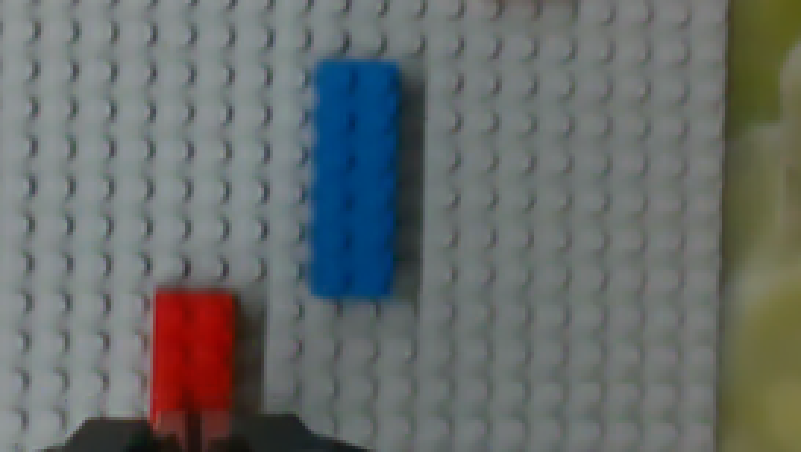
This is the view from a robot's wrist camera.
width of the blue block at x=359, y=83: 1.6 centimeters
